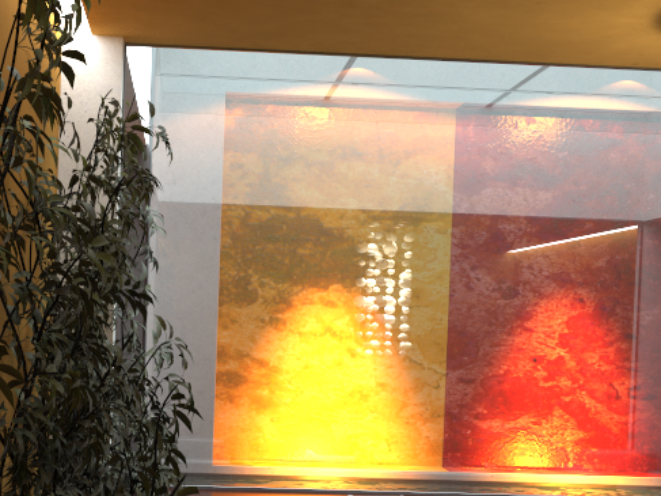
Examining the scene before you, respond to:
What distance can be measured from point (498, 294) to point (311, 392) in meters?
1.55

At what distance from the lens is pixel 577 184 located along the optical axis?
9.05 m

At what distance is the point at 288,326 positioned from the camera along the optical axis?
8734 millimetres

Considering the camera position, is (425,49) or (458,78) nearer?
(425,49)

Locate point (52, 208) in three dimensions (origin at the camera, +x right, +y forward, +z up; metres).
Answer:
(-0.63, 2.71, 0.09)

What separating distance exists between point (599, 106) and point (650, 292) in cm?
142

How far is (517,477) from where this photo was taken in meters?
8.88

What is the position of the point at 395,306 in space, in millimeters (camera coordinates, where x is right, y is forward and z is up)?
(473, 8844, -430)

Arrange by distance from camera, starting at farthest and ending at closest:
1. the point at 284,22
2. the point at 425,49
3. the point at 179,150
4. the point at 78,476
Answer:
the point at 179,150
the point at 425,49
the point at 284,22
the point at 78,476

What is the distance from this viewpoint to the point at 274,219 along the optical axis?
8769mm

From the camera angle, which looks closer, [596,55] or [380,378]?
[596,55]

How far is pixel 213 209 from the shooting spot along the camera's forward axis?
28.6 ft

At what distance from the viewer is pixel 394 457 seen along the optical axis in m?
8.78

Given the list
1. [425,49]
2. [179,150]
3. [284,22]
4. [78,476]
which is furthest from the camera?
[179,150]

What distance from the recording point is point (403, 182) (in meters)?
8.90

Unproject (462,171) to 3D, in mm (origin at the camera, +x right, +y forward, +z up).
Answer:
(955, 8956, 547)

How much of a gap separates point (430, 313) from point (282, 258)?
1.16 m

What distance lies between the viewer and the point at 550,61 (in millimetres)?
5360

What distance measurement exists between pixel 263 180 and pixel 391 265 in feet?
3.67

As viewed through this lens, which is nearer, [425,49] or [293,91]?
[425,49]

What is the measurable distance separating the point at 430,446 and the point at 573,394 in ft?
3.69

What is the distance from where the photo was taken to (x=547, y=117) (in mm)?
9057

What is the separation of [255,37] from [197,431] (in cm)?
425
